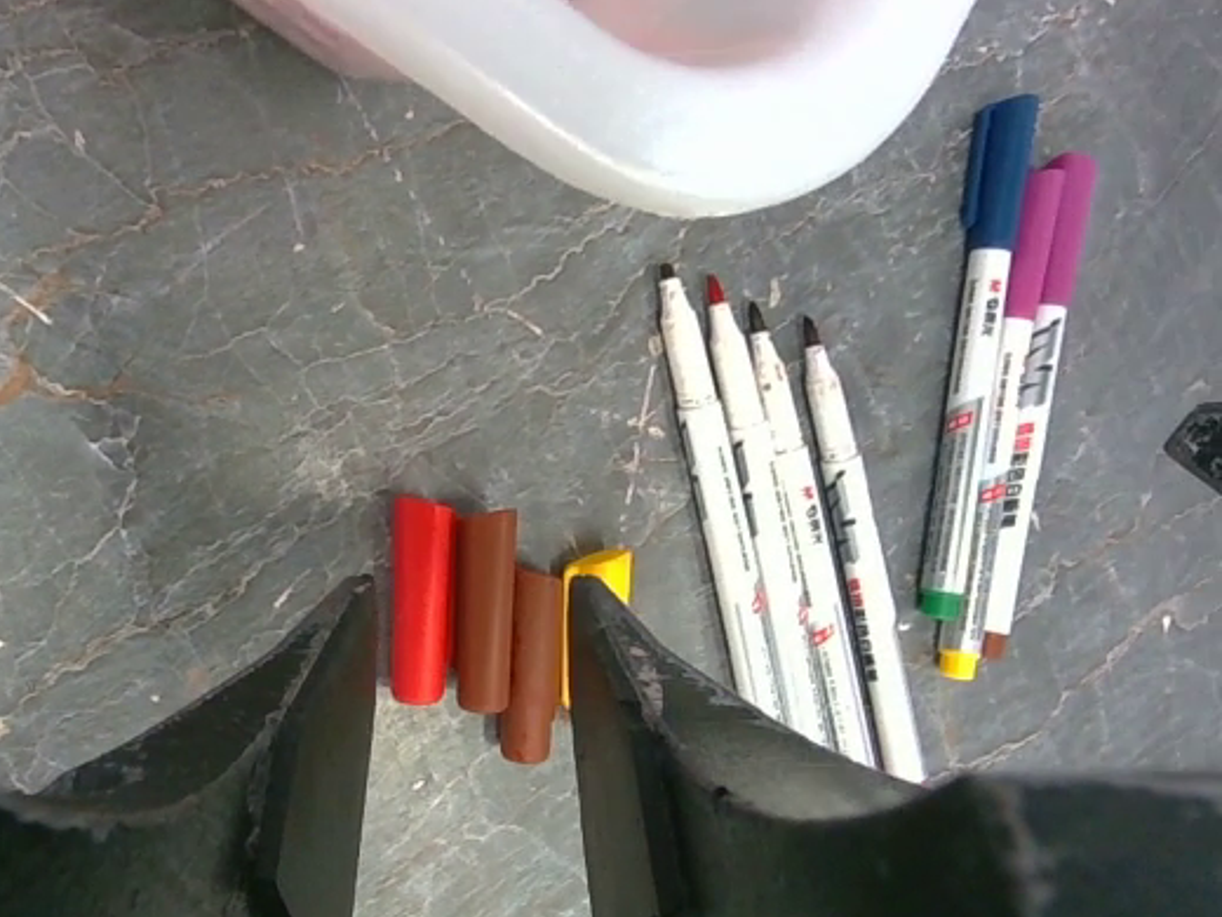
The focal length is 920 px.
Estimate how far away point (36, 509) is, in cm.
16.0
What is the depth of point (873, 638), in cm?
24.3
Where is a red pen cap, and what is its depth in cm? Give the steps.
Pixel: (419, 520)
Endpoints: (421, 704), (424, 499)
Span in the image = √((424 − 421)² + (704 − 499)²) = 205 px
Physical span ≈ 4.1 cm
Distance from the camera = focal length × physical span / span in the image = 920 × 4.1 / 205 = 18.4 cm
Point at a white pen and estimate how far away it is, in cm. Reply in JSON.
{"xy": [842, 473], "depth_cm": 23.2}
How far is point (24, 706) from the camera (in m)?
0.16
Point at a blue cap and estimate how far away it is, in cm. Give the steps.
Pixel: (1004, 125)
Endpoints: (984, 248), (1009, 99)
Span in the image = √((1009 − 984)² + (248 − 99)²) = 151 px
Physical span ≈ 3.9 cm
Distance from the camera = focal length × physical span / span in the image = 920 × 3.9 / 151 = 23.8 cm
